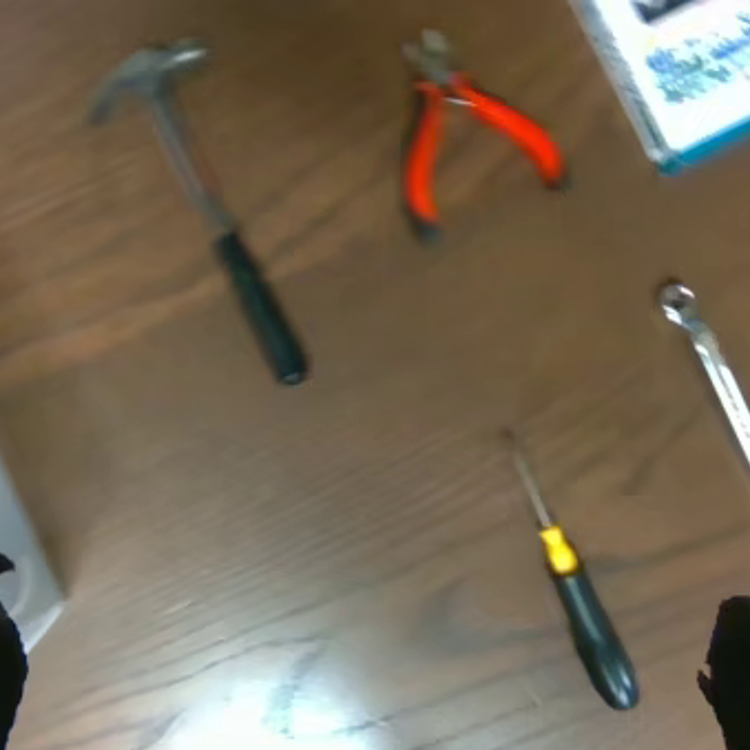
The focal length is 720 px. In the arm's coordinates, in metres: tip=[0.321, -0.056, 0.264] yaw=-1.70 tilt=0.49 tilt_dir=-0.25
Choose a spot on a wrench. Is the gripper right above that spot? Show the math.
Wrench: pixel (744, 421)
Spot straight below the gripper: (325, 494)
Error right in the image ≈ 0.221 m
Error up in the image ≈ 0.039 m
Image right, in the arm's axes = (cos(yaw), sin(yaw)) = (cos(-1.70), sin(-1.70)) = (-0.129, -0.992)
Image up, in the arm's axes = (-sin(yaw), cos(yaw)) = (0.992, -0.129)
Move = error right × image right + error up × image up = 0.221 × (-0.129, -0.992) + 0.039 × (0.992, -0.129) = (0.010, -0.224) m
New position = tip + move = (0.321, -0.056) + (0.010, -0.224) = (0.331, -0.280) m
Length of the move = √(0.010² + (-0.224)²) = 0.224 m
Lined up (within 0.02 m)? 0.224 ≥ 0.02, so no
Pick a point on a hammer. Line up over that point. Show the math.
Hammer: pixel (211, 211)
Spot straight below the gripper: (325, 494)
Error right in the image ≈ -0.060 m
Error up in the image ≈ 0.144 m
Image right, in the arm's axes = (cos(yaw), sin(yaw)) = (cos(-1.70), sin(-1.70)) = (-0.129, -0.992)
Image up, in the arm's axes = (-sin(yaw), cos(yaw)) = (0.992, -0.129)
Move = error right × image right + error up × image up = -0.060 × (-0.129, -0.992) + 0.144 × (0.992, -0.129) = (0.151, 0.041) m
New position = tip + move = (0.321, -0.056) + (0.151, 0.041) = (0.472, -0.015) m
Length of the move = √(0.151² + 0.041²) = 0.156 m
Lined up before the move (within 0.02 m)? 0.156 ≥ 0.02, so no
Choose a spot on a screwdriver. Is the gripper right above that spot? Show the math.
Screwdriver: pixel (576, 587)
Spot straight below the gripper: (325, 494)
Error right in the image ≈ 0.128 m
Error up in the image ≈ -0.046 m
Image right, in the arm's axes = (cos(yaw), sin(yaw)) = (cos(-1.70), sin(-1.70)) = (-0.129, -0.992)
Image up, in the arm's axes = (-sin(yaw), cos(yaw)) = (0.992, -0.129)
Move = error right × image right + error up × image up = 0.128 × (-0.129, -0.992) + (-0.046) × (0.992, -0.129) = (-0.062, -0.121) m
New position = tip + move = (0.321, -0.056) + (-0.062, -0.121) = (0.259, -0.177) m
Length of the move = √((-0.062)² + (-0.121)²) = 0.136 m
Lined up (within 0.02 m)? 0.136 ≥ 0.02, so no
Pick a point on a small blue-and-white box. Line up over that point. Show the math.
Small blue-and-white box: pixel (686, 54)
Spot straight below the gripper: (325, 494)
Error right in the image ≈ 0.181 m
Error up in the image ≈ 0.225 m
Image right, in the arm's axes = (cos(yaw), sin(yaw)) = (cos(-1.70), sin(-1.70)) = (-0.129, -0.992)
Image up, in the arm's axes = (-sin(yaw), cos(yaw)) = (0.992, -0.129)
Move = error right × image right + error up × image up = 0.181 × (-0.129, -0.992) + 0.225 × (0.992, -0.129) = (0.200, -0.209) m
New position = tip + move = (0.321, -0.056) + (0.200, -0.209) = (0.521, -0.265) m
Length of the move = √(0.200² + (-0.209)²) = 0.289 m
Lined up before the move (within 0.02 m)? 0.289 ≥ 0.02, so no
